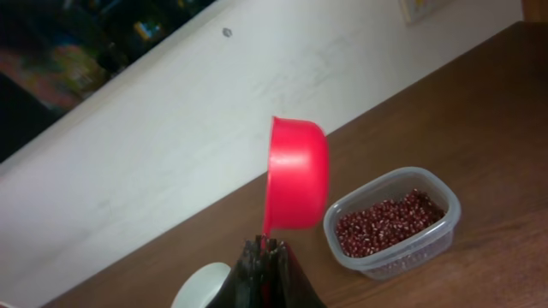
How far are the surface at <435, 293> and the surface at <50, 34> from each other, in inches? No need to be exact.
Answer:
Close to 31 in.
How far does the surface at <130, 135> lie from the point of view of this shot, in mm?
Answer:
Roughly 656 mm from the viewpoint.
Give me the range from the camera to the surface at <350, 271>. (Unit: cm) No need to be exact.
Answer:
It's about 40 cm away.
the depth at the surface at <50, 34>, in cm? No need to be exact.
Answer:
I'd say 56 cm.
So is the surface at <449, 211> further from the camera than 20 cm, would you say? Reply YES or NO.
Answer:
YES
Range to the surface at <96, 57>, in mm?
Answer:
Its depth is about 587 mm.
